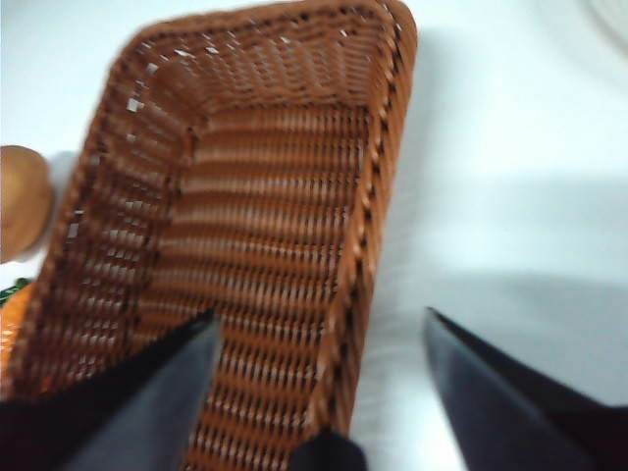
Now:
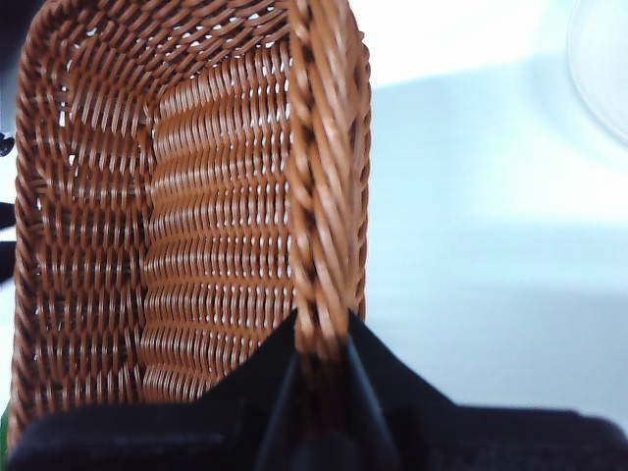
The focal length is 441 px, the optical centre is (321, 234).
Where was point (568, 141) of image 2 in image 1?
[561, 59]
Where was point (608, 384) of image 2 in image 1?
[599, 348]
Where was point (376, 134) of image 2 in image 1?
hidden
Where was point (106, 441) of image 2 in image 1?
on the gripper
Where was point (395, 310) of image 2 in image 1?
hidden
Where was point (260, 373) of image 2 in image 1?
on the gripper
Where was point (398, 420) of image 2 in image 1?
on the gripper
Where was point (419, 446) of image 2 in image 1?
on the gripper
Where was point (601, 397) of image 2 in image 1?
[590, 364]
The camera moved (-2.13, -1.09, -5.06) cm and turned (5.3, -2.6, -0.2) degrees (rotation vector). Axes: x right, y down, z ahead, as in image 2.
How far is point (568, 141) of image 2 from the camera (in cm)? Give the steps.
Same point in image 1: (561, 59)
Lens distortion: small
Without the rotation = (561, 59) rotated by (-5.3, 2.6, 0.2) degrees = (580, 102)
Disparity in y = 102 - 141 = -39 px
Pixels from centre = 102 - 234 = -132 px
Depth = (focal length × move down - pixels from centre × move ahead) / disparity = (441 × (-1.09) - (-132) × (-5.06)) / (-39) = (-480.69 - 667.92) / (-39) = -1148.61 / (-39) = 29.5 cm
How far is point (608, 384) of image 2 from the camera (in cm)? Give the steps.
Same point in image 1: (599, 348)
Lens distortion: small
Without the rotation = (599, 348) rotated by (-5.3, 2.6, 0.2) degrees = (636, 398)
Disparity in x = 636 - 608 = 28 px
Pixels from centre = 636 - 321 = 315 px
Depth = (focal length × move right - pixels from centre × move ahead) / disparity = (441 × (-2.13) - 315 × (-5.06)) / 28 = (-939.33 - (-1593.9)) / 28 = 654.57 / 28 = 23.4 cm
